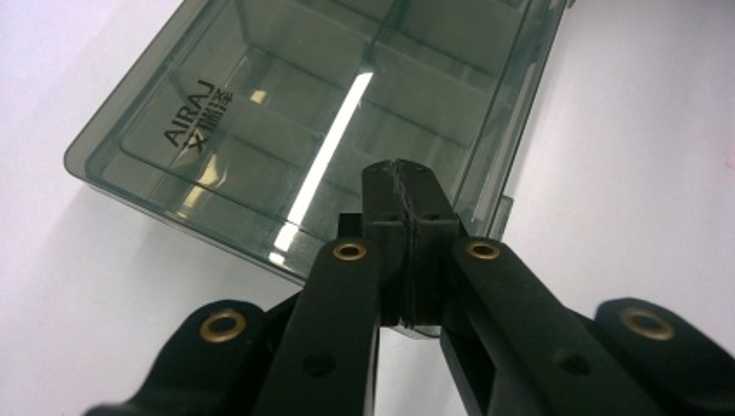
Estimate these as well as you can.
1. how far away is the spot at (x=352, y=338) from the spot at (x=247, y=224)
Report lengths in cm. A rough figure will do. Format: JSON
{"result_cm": 12}
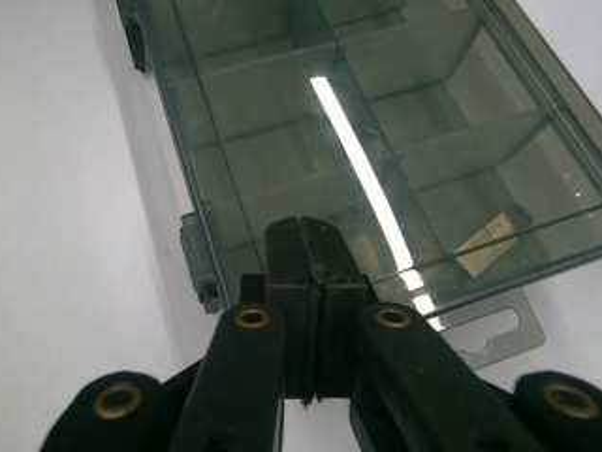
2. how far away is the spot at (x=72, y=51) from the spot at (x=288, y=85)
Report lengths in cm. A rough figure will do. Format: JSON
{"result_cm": 11}
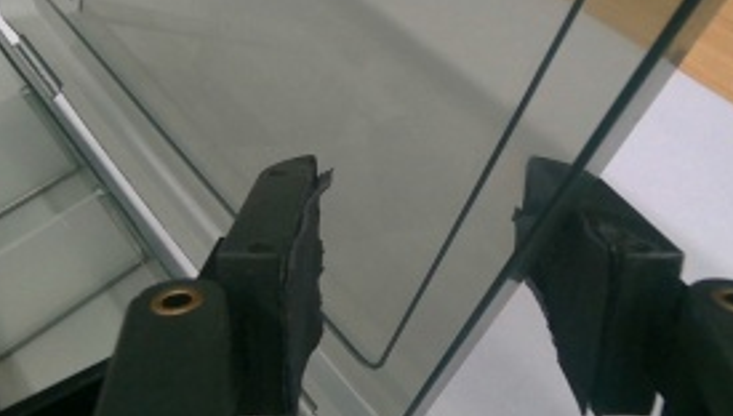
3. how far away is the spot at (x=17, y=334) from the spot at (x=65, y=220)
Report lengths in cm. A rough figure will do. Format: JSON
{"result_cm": 4}
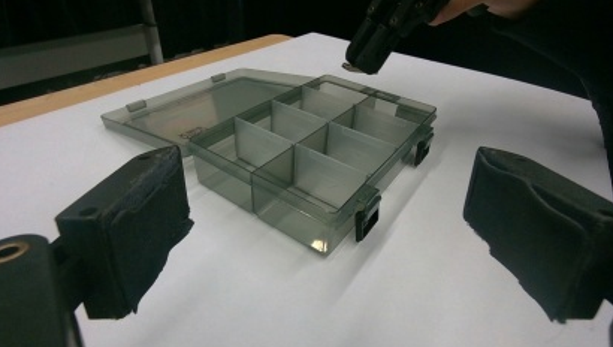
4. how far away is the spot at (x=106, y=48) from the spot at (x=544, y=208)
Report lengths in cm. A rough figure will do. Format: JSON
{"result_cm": 191}
